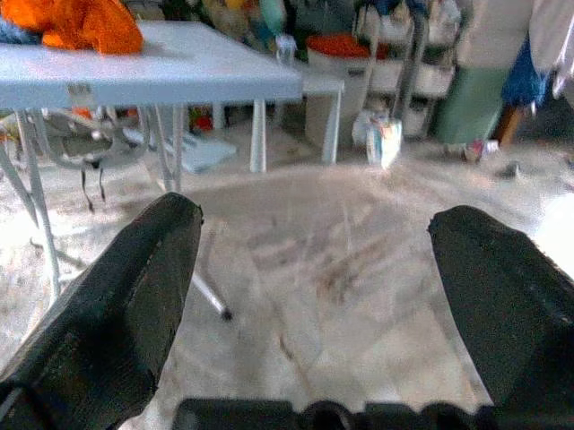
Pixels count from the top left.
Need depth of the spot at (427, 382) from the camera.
The camera is 95.0 centimeters from the spot at (427, 382).
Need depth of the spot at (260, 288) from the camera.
The camera is 117.4 centimeters from the spot at (260, 288).
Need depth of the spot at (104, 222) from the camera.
The camera is 140.3 centimeters from the spot at (104, 222).
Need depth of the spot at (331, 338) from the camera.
The camera is 103.9 centimeters from the spot at (331, 338).
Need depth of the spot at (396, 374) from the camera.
The camera is 96.0 centimeters from the spot at (396, 374).
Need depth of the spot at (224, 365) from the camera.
The camera is 93.6 centimeters from the spot at (224, 365).
